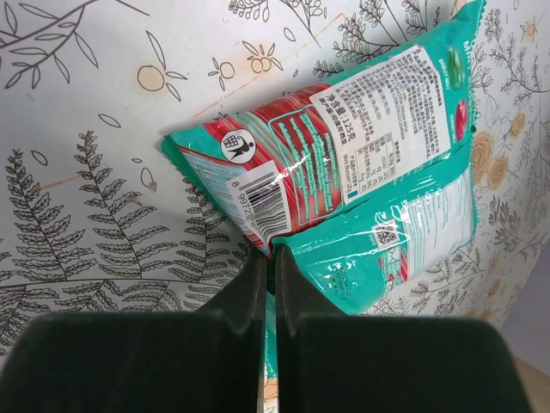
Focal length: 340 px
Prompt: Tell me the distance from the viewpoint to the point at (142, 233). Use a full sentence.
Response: The point at (142, 233) has a depth from the camera of 12.4 cm.

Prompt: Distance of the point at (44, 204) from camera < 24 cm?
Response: yes

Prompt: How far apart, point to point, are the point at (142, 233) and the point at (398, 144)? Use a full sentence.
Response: The distance from the point at (142, 233) to the point at (398, 144) is 10.8 cm.

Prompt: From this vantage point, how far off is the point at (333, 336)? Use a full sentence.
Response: The camera sees the point at (333, 336) at a depth of 3.2 cm.

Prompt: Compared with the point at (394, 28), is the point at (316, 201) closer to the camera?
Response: yes

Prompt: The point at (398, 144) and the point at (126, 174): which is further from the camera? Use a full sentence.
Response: Of the pair the point at (398, 144) and the point at (126, 174), the one farther out is the point at (398, 144).

